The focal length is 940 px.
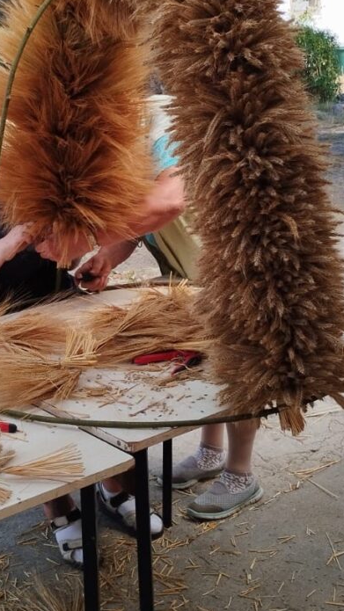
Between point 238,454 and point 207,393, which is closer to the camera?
point 207,393

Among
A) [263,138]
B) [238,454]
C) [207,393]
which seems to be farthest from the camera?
[238,454]

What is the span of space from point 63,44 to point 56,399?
75 centimetres

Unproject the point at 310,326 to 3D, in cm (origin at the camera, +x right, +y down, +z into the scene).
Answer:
(25, 4, 173)

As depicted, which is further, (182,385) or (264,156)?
(182,385)

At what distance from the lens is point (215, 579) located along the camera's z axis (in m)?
2.84

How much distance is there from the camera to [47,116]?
1959 millimetres

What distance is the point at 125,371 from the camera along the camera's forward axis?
7.08ft

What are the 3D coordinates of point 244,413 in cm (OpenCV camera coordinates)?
(14, 21, 184)

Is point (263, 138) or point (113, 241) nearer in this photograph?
point (263, 138)

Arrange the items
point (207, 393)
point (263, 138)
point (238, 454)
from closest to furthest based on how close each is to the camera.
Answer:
1. point (263, 138)
2. point (207, 393)
3. point (238, 454)

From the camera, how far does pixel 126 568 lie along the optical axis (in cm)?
288

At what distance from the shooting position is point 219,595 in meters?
2.77

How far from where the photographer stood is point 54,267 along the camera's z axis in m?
2.82

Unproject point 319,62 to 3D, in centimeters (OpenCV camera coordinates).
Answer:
(225, -369, 1425)

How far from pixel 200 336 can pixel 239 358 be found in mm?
433

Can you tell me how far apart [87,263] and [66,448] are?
0.91 meters

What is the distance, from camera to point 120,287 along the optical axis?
2717mm

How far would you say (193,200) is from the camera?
5.66ft

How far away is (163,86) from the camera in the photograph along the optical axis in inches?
69.9

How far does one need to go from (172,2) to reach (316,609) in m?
1.78

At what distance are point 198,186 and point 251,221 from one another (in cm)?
12

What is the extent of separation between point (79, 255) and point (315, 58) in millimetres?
12738
